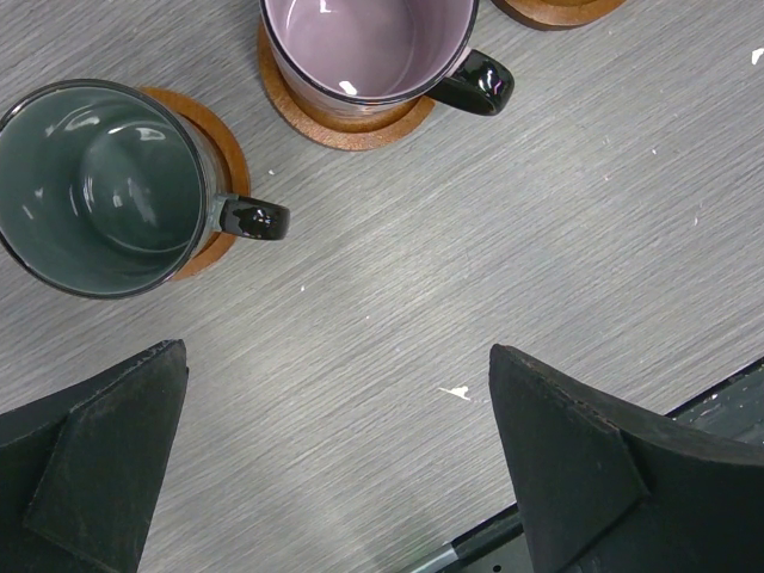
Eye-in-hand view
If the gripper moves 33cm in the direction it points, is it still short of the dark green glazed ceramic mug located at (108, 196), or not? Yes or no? No
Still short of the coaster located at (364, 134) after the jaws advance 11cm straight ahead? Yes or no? Yes
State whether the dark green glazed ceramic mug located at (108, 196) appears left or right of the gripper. Left
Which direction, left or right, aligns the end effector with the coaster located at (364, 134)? Right
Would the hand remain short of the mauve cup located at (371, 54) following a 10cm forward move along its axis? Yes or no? Yes
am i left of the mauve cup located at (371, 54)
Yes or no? Yes
